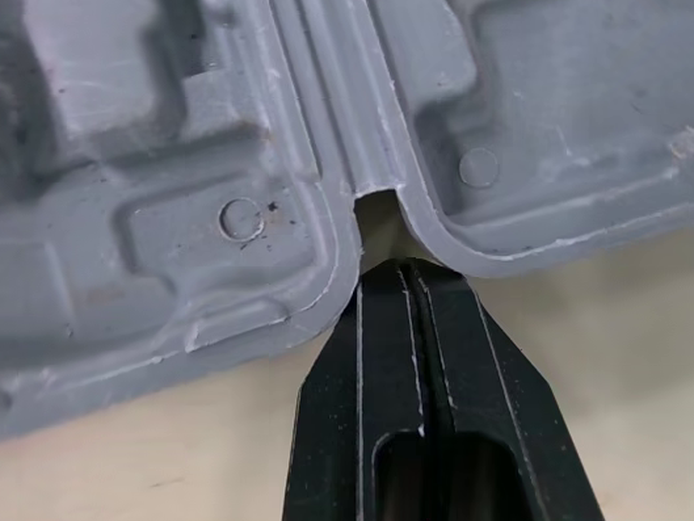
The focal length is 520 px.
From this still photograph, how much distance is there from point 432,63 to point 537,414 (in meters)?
0.059

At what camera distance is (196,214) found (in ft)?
0.318

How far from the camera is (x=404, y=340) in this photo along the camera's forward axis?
2.70 inches

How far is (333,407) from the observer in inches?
2.43

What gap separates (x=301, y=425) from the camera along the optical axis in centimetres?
6.1

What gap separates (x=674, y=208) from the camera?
3.29 inches

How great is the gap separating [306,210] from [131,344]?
0.123 feet

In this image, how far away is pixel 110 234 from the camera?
95mm

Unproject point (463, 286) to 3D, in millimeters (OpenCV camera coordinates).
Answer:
(18, 4, 78)

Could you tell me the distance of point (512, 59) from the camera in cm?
9.8

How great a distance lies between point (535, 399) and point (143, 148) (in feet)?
0.247

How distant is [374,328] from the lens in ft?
0.230

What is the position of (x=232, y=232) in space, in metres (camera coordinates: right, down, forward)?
(-0.022, -0.005, 0.097)

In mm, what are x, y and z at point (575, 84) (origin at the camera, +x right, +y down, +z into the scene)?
(45, -35, 99)

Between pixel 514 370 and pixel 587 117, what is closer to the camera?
pixel 514 370

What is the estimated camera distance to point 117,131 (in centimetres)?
8.6

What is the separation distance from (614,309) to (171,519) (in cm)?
10.0

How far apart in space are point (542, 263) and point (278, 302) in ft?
0.140

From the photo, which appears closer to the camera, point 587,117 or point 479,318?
point 479,318

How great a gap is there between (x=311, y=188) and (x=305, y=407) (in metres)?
0.035
